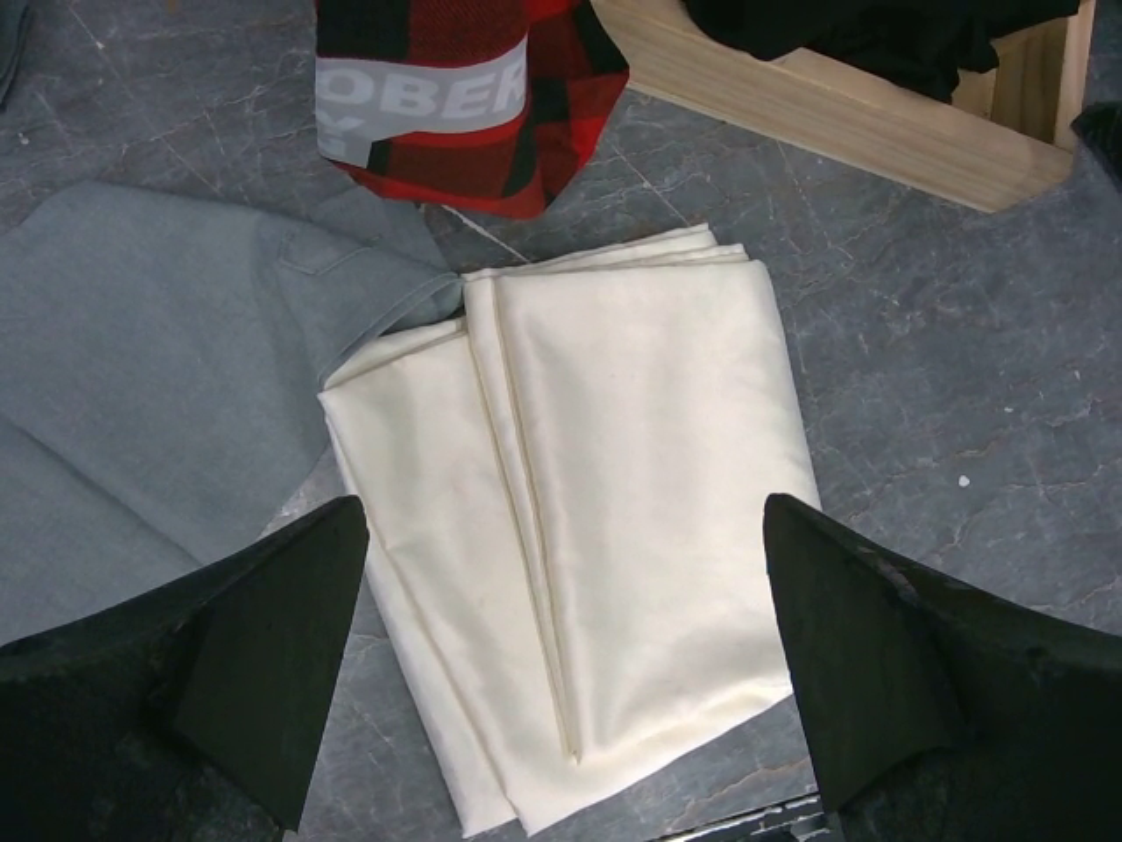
Operator: Tell me how wide the cream cloth is. Report lengths in cm.
Robot: 22.3 cm
Operator: Report the depth value at the cream cloth. Report lengths in cm.
Robot: 32.0 cm
